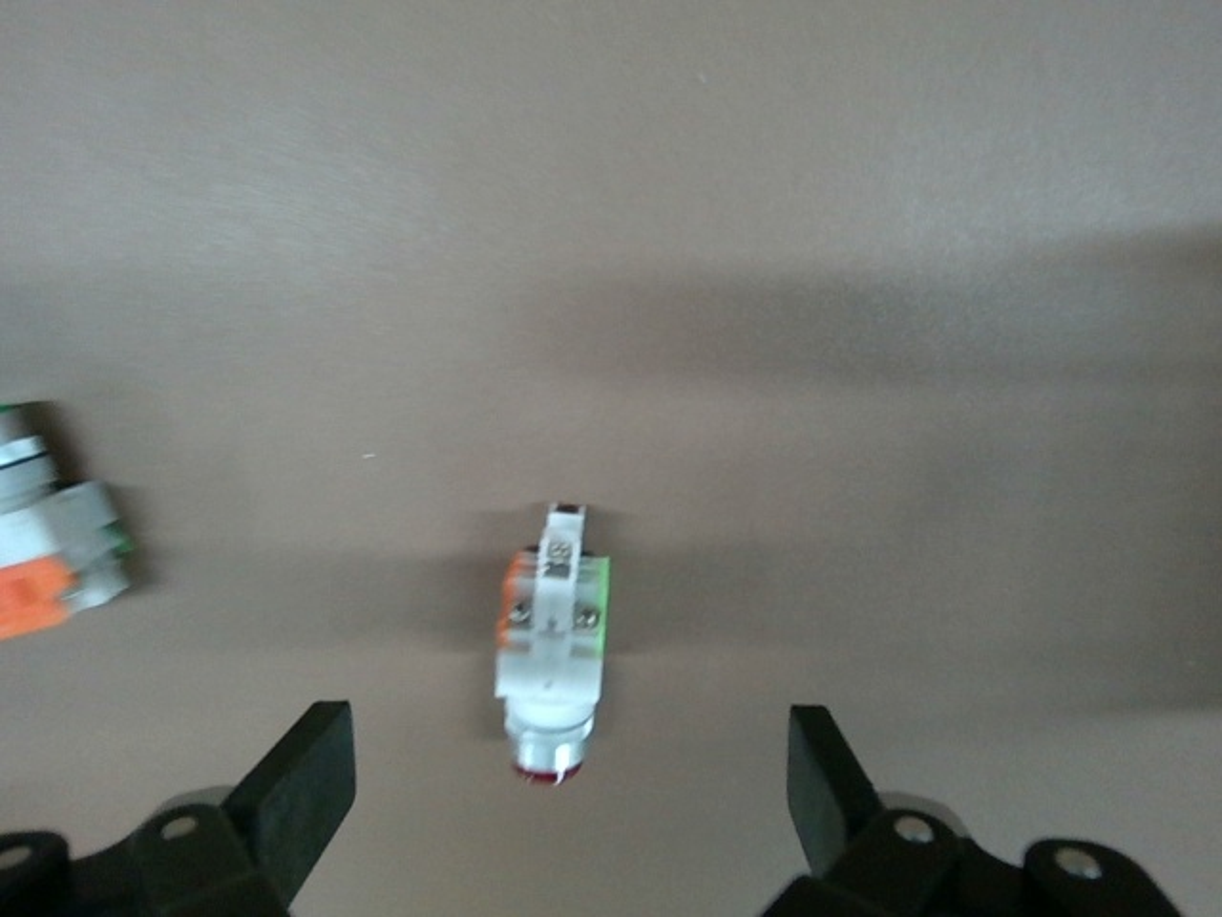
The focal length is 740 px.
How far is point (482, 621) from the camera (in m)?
0.248
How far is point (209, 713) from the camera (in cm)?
24.9
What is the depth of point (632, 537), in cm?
24.3
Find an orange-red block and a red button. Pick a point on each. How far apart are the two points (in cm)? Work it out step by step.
Orange-red block: at (48, 554), depth ≈ 20.3 cm
Red button: at (552, 640), depth ≈ 21.1 cm
Difference in the image plane ≈ 14.1 cm
Depth difference = 21.1 - 20.3 = 0.8 cm
Distance = sqrt(difference in the image plane^2 + depth difference^2) = sqrt(14.1^2 + 0.8^2) = 14.1 cm
